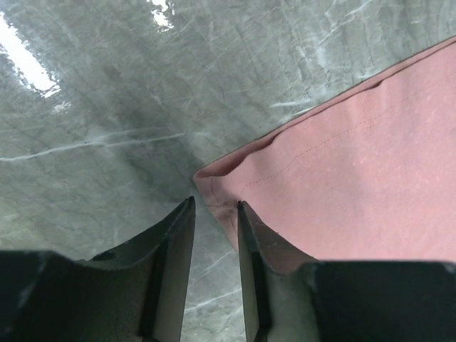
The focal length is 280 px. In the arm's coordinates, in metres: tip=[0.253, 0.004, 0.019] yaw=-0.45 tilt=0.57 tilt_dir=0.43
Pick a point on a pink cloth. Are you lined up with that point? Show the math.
Pink cloth: at (352, 181)
Where the gripper would land: (208, 195)
Error right in the image ~ 0.105 m
Error up in the image ~ -0.009 m, ignoring height (the point only appears above the landing spot because of the viewpoint)
Image right, in the arm's axes = (cos(yaw), sin(yaw)) = (cos(-0.45), sin(-0.45)) = (0.900, -0.435)
Image up, in the arm's axes = (-sin(yaw), cos(yaw)) = (0.435, 0.900)
Move = error right * image right + error up * image up = 0.105 * (0.900, -0.435) + (-0.009) * (0.435, 0.900) = (0.091, -0.054) m
New position = tip + move = (0.253, 0.004) + (0.091, -0.054) = (0.344, -0.050) m
Distance to move = sqrt(0.091**2 + (-0.054)**2) = 0.106 m
Lined up (within 0.02 m)? 0.106 >= 0.02, so no
